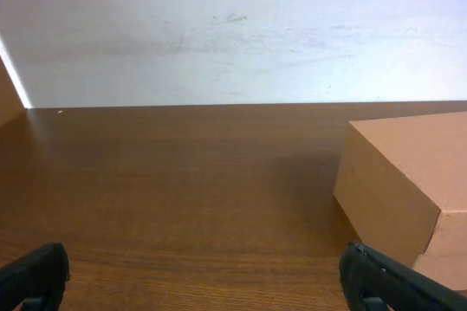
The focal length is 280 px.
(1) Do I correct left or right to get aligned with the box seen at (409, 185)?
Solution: right
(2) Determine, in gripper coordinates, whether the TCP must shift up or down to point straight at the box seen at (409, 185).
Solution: Down
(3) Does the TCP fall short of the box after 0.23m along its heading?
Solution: No
